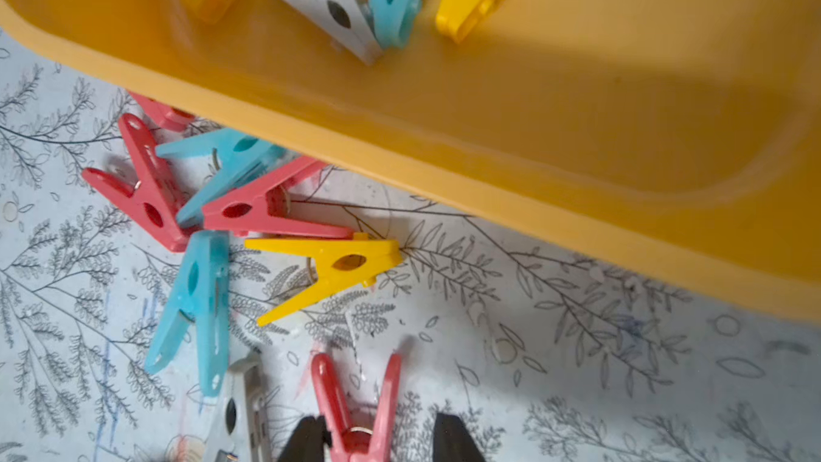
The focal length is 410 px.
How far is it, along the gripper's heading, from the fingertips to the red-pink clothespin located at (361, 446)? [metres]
approx. 0.030 metres
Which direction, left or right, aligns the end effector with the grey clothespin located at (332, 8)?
left
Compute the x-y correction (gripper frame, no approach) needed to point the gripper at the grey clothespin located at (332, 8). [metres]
0.016 metres left / 0.081 metres up
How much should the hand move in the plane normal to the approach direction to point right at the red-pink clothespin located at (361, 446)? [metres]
0.006 metres left / 0.046 metres down
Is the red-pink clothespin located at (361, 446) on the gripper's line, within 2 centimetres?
no
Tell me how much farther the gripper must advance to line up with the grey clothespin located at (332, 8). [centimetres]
approx. 8.8 centimetres
